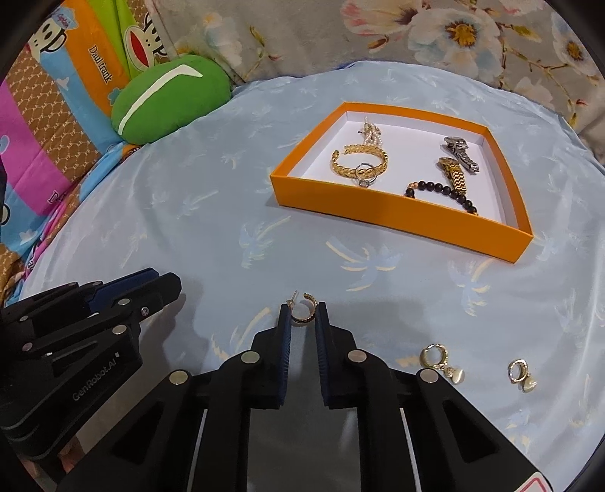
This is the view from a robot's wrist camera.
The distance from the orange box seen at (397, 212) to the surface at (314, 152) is 0.13 m.
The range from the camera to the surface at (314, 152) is 0.23 m.
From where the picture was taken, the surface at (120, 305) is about 0.08 m away.
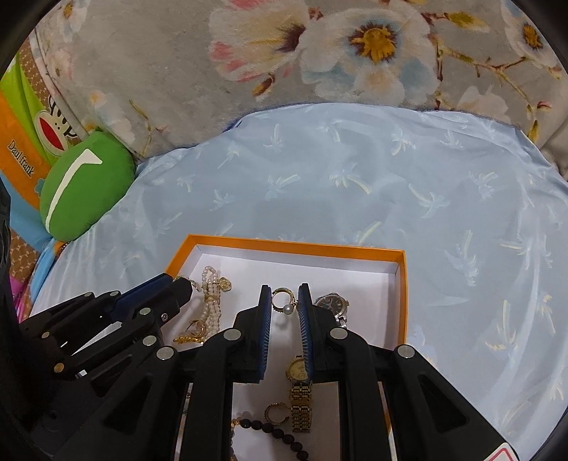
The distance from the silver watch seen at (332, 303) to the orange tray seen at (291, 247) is 0.06 m.
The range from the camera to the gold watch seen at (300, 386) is 0.12 m.
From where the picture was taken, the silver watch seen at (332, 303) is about 0.15 m away.
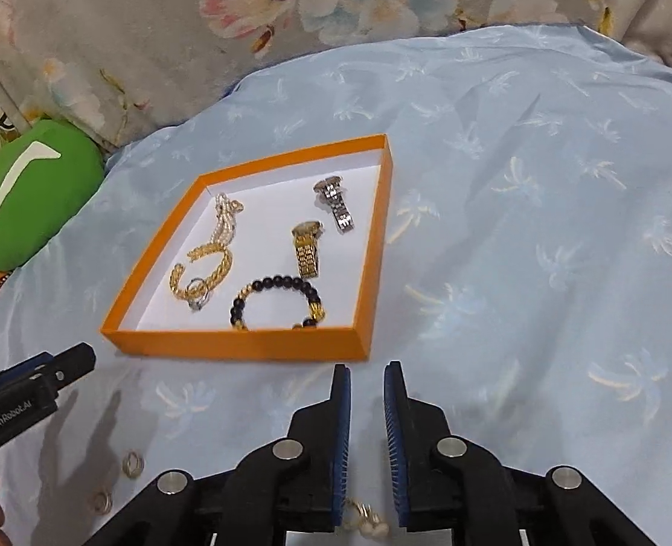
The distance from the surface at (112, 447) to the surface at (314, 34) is 0.56 m.
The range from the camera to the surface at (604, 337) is 0.16 m.
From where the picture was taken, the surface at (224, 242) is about 0.32 m away.
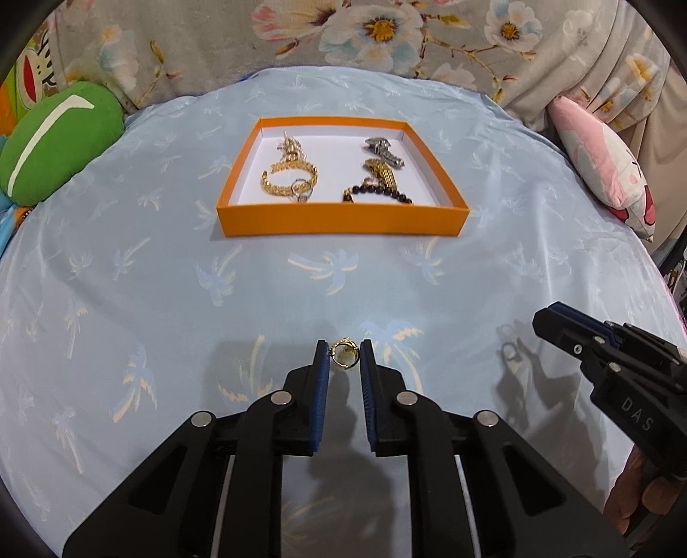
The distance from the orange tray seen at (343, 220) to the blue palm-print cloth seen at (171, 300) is 0.14 m.
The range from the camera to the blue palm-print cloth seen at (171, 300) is 0.16 m.
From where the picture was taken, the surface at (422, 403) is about 0.07 m away.
